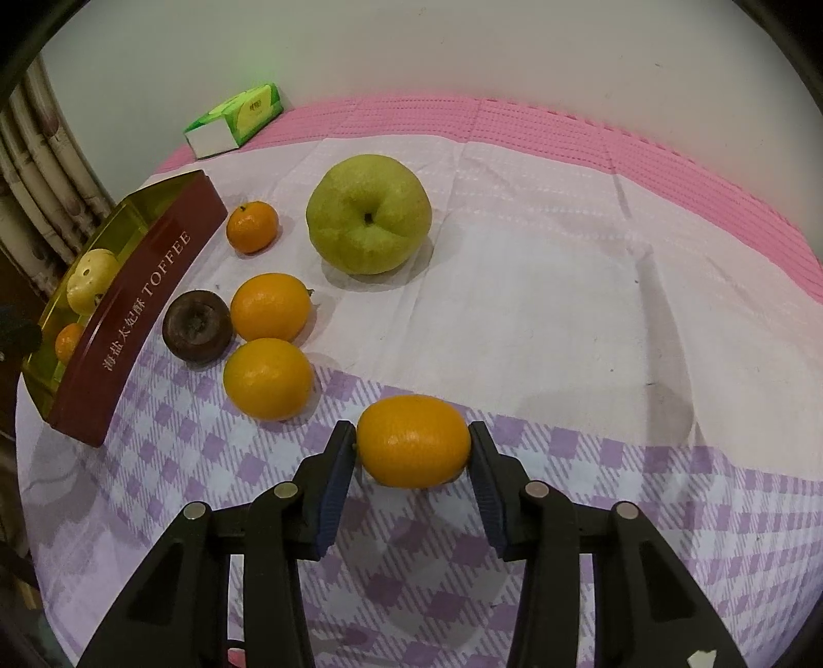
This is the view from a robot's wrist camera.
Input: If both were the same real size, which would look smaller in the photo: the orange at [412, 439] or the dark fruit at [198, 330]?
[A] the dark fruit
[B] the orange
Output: [A] the dark fruit
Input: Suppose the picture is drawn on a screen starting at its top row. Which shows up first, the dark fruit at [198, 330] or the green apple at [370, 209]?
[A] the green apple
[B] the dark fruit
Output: [A] the green apple
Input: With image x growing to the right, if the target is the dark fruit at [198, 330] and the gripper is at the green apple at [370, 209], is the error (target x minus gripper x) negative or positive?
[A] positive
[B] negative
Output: [B] negative
